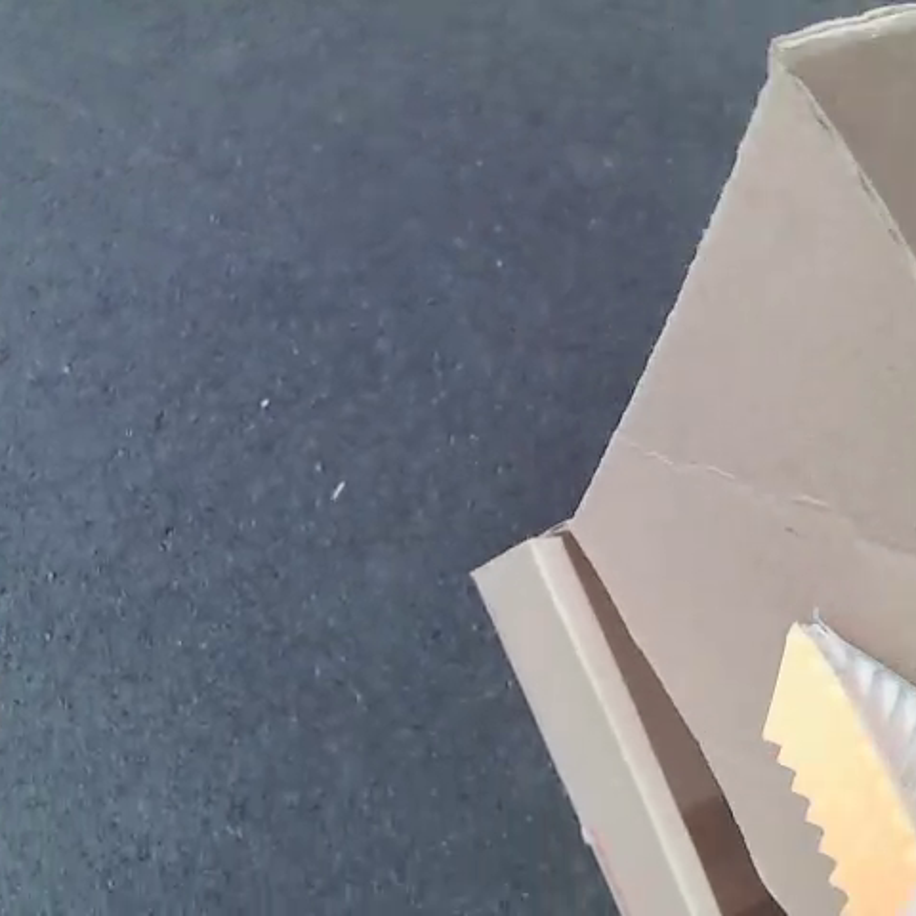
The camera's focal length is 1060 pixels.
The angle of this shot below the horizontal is 77 degrees.
